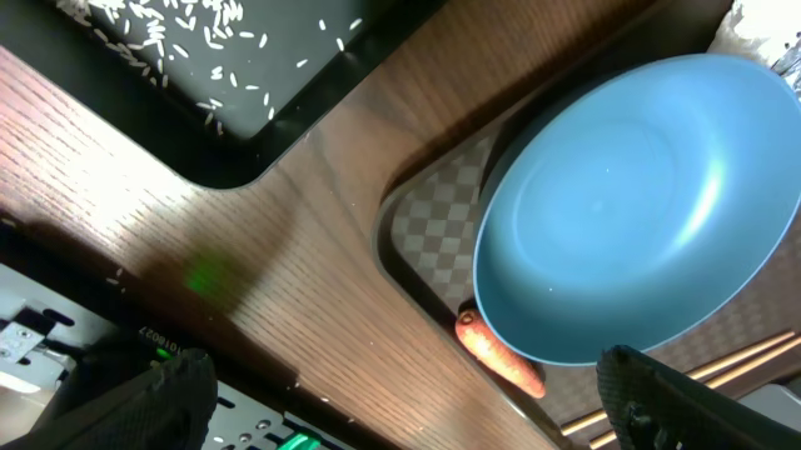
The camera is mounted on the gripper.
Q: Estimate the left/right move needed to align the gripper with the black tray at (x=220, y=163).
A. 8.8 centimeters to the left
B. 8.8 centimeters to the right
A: A
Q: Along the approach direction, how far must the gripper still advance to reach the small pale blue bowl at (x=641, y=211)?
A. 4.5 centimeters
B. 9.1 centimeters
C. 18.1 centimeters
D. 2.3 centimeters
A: C
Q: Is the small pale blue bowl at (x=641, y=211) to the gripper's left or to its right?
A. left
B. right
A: B
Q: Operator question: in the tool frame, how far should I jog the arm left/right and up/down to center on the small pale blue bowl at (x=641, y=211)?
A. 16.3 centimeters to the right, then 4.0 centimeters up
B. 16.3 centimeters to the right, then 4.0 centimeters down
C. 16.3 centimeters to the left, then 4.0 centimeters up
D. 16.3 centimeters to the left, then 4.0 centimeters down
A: B
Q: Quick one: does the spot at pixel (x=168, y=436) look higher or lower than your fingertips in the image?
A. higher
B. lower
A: B
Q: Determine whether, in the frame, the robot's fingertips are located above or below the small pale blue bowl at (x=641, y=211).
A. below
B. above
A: A
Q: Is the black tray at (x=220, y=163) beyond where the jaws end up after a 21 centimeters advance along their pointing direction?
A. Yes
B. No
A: B
